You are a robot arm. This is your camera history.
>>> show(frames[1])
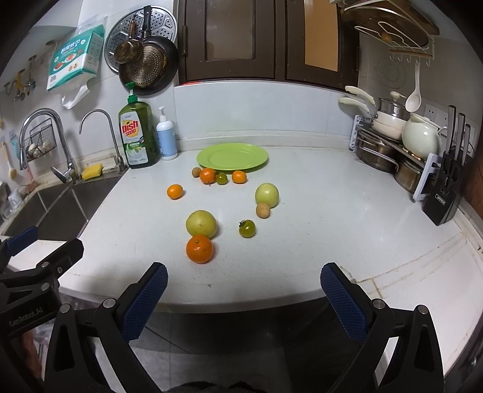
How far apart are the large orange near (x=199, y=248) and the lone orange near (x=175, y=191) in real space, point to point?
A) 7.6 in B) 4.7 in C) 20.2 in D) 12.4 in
A) 7.6 in
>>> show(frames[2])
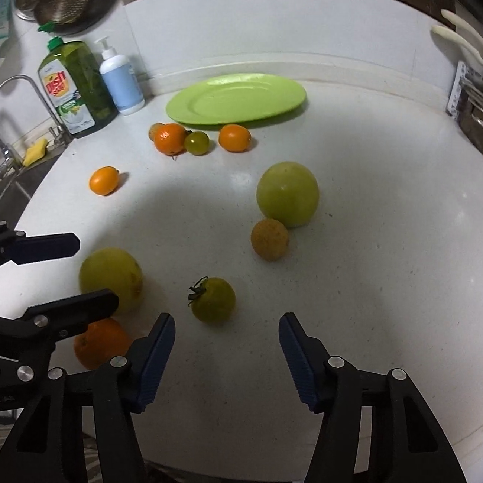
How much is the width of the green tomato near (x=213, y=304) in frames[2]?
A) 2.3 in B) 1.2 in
B) 1.2 in
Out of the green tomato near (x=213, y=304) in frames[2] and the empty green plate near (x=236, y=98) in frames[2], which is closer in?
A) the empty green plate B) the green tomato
B) the green tomato
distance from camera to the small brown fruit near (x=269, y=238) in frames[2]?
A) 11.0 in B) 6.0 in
B) 6.0 in
